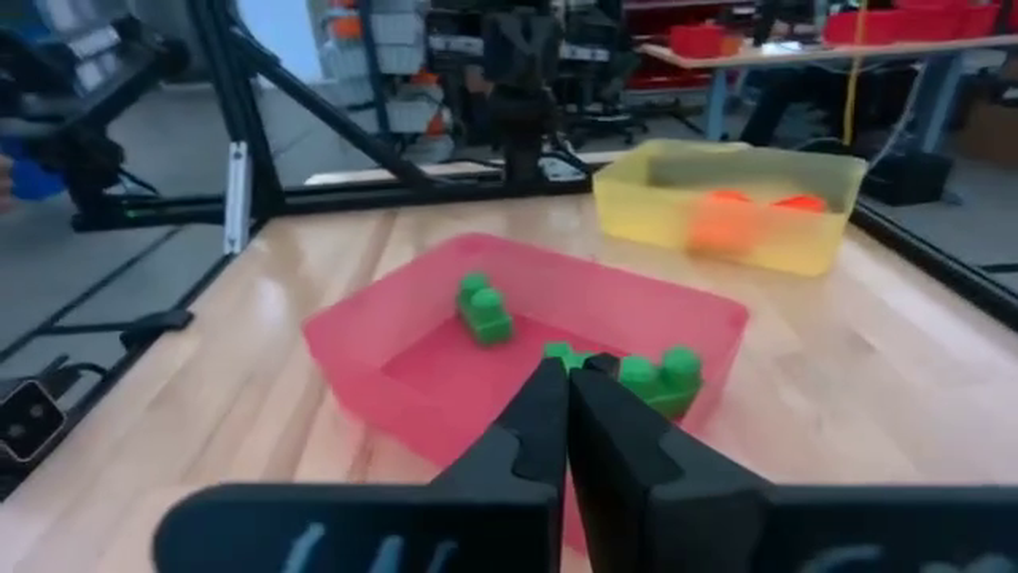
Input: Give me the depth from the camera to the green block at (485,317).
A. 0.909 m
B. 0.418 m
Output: B
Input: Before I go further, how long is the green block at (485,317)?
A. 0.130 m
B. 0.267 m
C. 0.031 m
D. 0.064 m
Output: D
